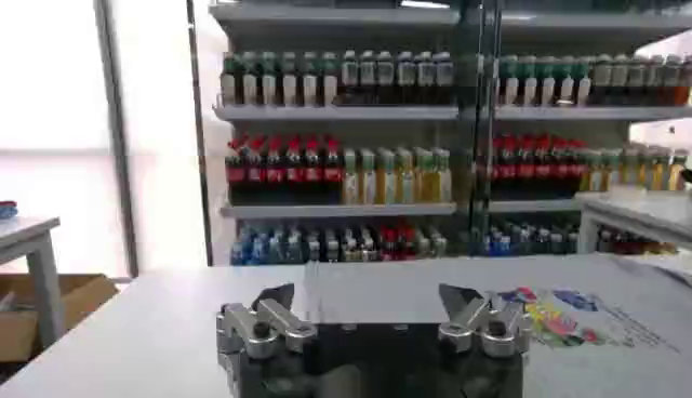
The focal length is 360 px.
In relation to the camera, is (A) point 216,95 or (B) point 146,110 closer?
(A) point 216,95

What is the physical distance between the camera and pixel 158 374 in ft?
1.11

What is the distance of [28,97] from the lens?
70.68 inches

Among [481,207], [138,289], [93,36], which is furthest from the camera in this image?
[93,36]

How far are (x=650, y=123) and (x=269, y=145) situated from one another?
1.74 metres

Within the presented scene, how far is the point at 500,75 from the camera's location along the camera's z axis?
1365 millimetres

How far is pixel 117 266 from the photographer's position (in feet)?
6.47

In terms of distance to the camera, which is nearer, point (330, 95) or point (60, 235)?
point (330, 95)

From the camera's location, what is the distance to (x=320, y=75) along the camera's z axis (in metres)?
1.31

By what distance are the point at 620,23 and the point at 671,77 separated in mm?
302

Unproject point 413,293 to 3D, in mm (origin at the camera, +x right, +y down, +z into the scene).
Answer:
(94, 127, 502)

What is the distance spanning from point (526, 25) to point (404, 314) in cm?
135.7

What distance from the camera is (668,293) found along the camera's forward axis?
50.2 centimetres

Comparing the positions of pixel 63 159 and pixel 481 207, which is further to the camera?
pixel 63 159

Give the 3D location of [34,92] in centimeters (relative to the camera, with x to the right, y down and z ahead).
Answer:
(-158.2, -56.2, 179.1)

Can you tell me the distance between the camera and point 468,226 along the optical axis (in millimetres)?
1298

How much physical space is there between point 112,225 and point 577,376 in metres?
2.19

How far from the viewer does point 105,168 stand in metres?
1.88

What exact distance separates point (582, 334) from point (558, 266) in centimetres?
21.8

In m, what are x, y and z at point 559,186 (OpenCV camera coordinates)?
(0.862, -0.069, 1.440)

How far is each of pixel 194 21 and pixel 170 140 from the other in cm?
88.1

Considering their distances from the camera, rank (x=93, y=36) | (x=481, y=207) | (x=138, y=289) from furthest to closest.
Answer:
(x=93, y=36) > (x=481, y=207) > (x=138, y=289)

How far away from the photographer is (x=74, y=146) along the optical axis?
1849mm
